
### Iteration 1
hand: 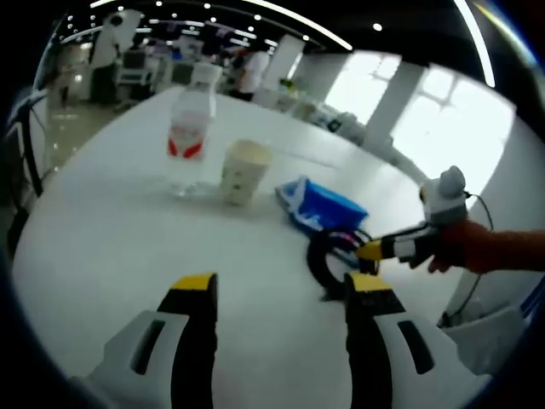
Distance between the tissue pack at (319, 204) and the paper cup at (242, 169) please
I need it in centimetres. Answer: Roughly 13.8 centimeters in a straight line.

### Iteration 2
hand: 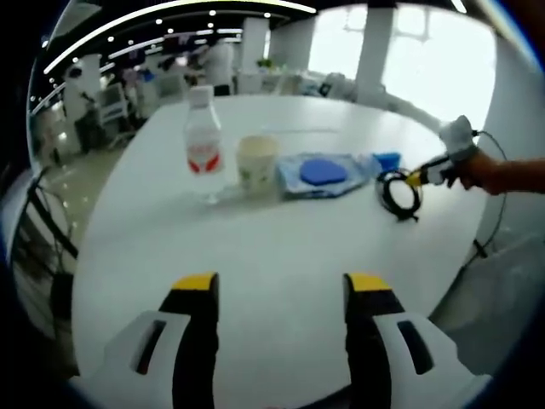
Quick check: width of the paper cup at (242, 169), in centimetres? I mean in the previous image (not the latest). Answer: Approximately 5.3 centimeters.
